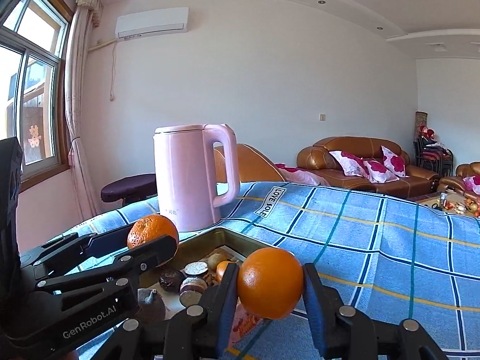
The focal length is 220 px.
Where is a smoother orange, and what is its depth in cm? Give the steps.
Position in the image: (270, 276)
Opposite edges: (238, 278), (302, 288)
Apparent size = sqrt((302 - 238)**2 + (288 - 278)**2) = 65 px
Real size ~ 3.3 cm
Distance = focal length * real size / apparent size = 220 * 3.3 / 65 = 11.2 cm
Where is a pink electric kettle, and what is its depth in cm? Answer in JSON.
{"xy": [186, 177], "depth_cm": 40.4}
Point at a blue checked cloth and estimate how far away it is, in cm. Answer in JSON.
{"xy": [397, 258], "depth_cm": 29.9}
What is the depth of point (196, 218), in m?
0.430
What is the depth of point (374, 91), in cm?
279.5
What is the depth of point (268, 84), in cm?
220.8
